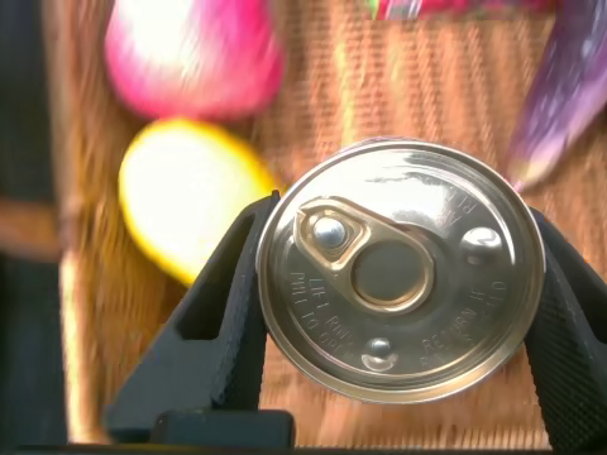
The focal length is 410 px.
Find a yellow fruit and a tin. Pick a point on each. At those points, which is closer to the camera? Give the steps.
Yellow fruit: pixel (194, 175), depth ≈ 15.8 cm
Tin: pixel (400, 264), depth ≈ 9.6 cm
Compare the depths: 9.6 < 15.8
Answer: tin
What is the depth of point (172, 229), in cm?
16.0
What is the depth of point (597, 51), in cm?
17.6
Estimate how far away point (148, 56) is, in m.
0.154
